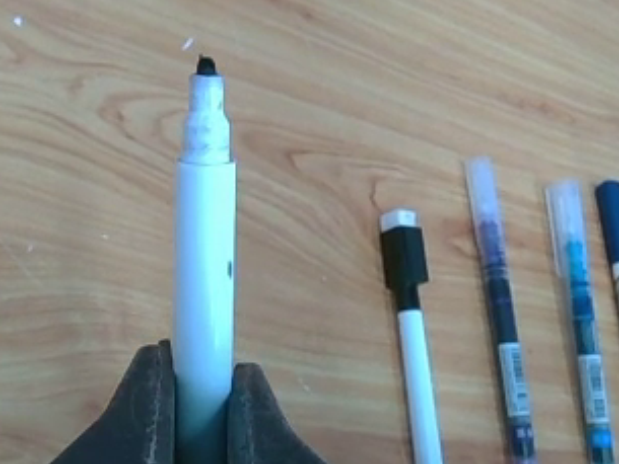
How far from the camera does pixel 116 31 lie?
0.915 ft

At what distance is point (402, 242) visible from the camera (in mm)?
314

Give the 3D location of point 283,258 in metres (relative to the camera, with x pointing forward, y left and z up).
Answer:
(0.293, 0.010, -0.010)

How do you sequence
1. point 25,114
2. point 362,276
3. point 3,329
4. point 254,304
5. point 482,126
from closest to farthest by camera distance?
point 3,329 → point 25,114 → point 254,304 → point 362,276 → point 482,126

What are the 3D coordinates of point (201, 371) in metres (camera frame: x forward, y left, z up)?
(0.119, 0.016, -0.021)

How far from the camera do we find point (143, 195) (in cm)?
26.6

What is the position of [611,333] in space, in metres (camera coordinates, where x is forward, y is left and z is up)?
(0.395, -0.143, -0.049)

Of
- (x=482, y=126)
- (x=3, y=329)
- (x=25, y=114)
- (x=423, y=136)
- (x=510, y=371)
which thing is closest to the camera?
(x=3, y=329)

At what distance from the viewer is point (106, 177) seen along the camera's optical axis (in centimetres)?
25.9

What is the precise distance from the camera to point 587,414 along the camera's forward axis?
14.11 inches

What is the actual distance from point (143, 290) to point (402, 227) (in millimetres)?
110

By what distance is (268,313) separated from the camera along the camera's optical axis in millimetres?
281

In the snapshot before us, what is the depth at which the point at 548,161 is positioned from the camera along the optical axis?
0.406 m

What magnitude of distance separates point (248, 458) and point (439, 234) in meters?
0.261

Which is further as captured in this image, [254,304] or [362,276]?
[362,276]

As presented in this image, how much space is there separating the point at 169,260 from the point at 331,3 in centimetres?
14.8

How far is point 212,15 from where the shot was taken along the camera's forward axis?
12.10 inches

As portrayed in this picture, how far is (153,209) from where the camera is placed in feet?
0.873

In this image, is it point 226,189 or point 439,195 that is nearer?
point 226,189

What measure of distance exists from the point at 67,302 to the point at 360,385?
4.53 inches

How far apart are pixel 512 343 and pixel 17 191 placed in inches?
8.20

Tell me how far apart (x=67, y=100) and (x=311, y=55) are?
112 mm

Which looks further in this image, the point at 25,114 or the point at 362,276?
the point at 362,276
